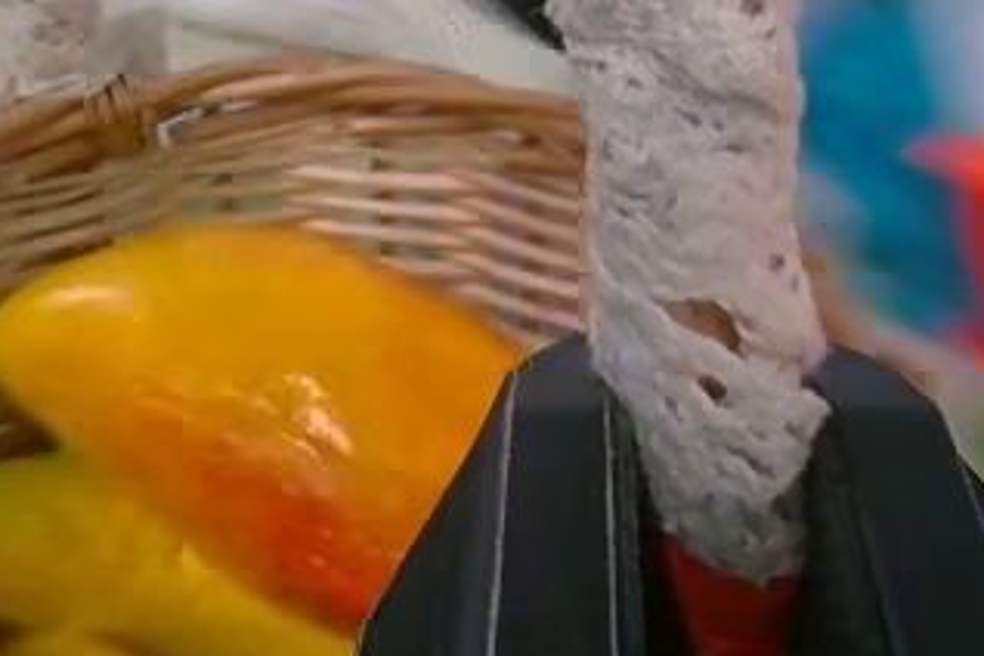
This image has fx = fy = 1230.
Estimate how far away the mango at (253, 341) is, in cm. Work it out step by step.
Real span ~ 5.2 cm
Edge pixels: (155, 507), (317, 236)
Span in the image = sqrt((317 - 155)**2 + (507 - 236)**2) = 316 px
Distance from the camera = focal length * real span / span in the image = 1230 * 5.2 / 316 = 20.2 cm
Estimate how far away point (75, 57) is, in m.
0.221
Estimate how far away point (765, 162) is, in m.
0.071
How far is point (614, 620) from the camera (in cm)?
6.1
